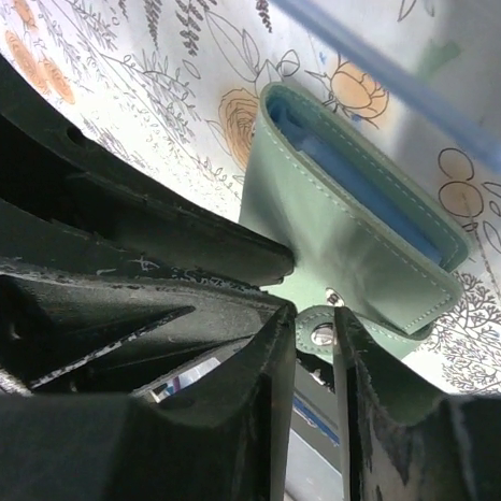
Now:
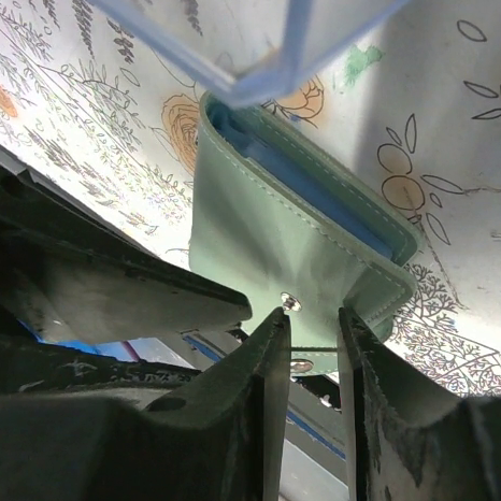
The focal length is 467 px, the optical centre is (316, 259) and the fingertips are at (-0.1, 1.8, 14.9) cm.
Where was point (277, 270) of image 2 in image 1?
[321, 266]
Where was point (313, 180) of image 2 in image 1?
[366, 179]
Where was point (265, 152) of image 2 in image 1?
[319, 147]
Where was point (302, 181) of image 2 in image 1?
[354, 179]
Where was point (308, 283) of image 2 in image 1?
[351, 281]
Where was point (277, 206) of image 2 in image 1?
[326, 202]
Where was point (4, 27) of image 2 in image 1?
[73, 16]
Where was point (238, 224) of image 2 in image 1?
[284, 218]
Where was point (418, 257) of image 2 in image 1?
[469, 265]
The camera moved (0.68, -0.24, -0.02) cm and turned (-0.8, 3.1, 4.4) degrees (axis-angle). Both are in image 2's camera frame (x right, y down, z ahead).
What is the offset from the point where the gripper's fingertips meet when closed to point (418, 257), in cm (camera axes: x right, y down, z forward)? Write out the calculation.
In image 1: (469, 265)
Lens distortion: small
Without the rotation = (469, 265) rotated by (0.8, -3.1, -4.4) degrees = (441, 248)
Parallax in x = 441 - 418 = 23 px
Pixels from centre = 441 - 316 = 125 px
Depth = (focal length · move right - pixels from centre · move ahead) / parallax = (467 · 0.68 - 125 · (-0.02)) / 23 = (317.56 - (-2.5)) / 23 = 320.06 / 23 = 13.9 cm
Right of the camera = (x - centre x) · depth / focal length = (418 - 316) · 13.9 / 467 = 3.0 cm
Down from the camera = (y - centre y) · depth / focal length = (257 - 259) · 13.9 / 467 = -0.1 cm
From the fingertips = (right, down, depth) - fingertips = (3.0, -0.1, 13.9) - (-0.1, 1.8, 14.9) = (3.1, -1.9, -1.0) cm
Between the fingers? no
